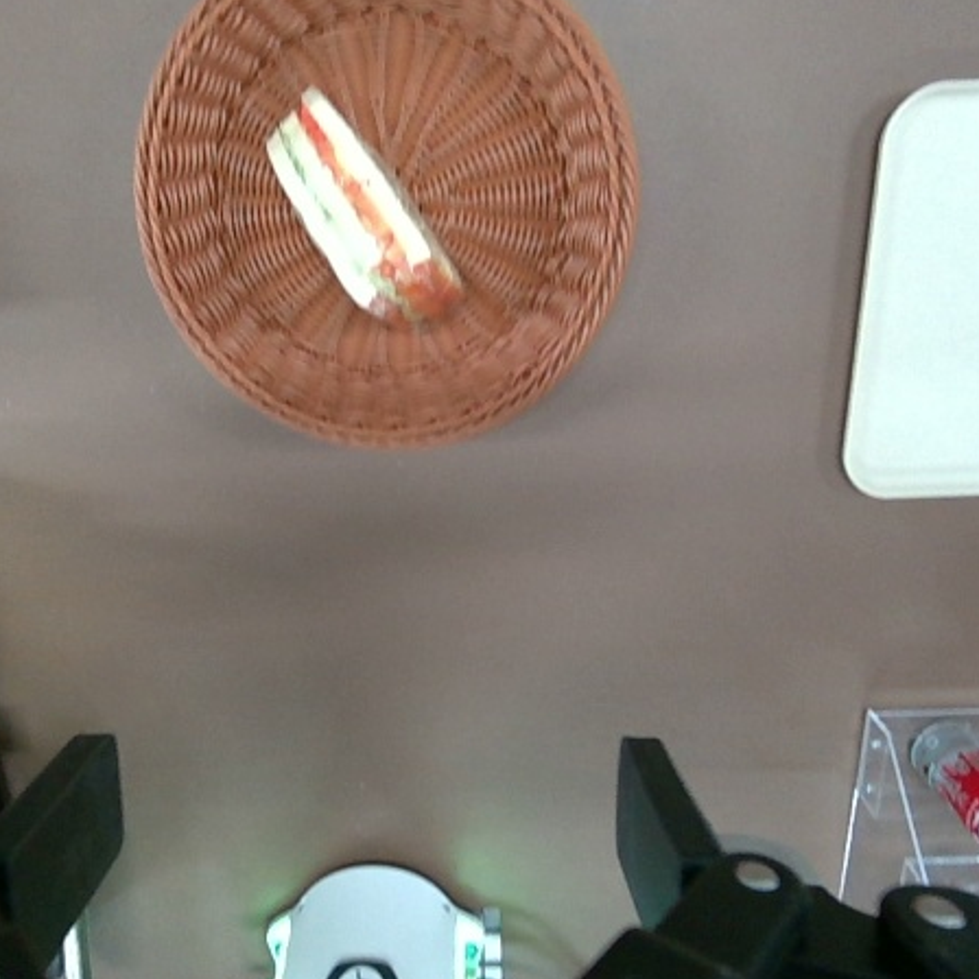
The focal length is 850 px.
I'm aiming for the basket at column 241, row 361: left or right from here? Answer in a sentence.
The answer is left.
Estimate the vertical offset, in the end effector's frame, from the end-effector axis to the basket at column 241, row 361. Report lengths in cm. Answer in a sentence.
Jog 6.3 centimeters up.
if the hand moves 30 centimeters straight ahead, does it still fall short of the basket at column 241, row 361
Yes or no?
yes
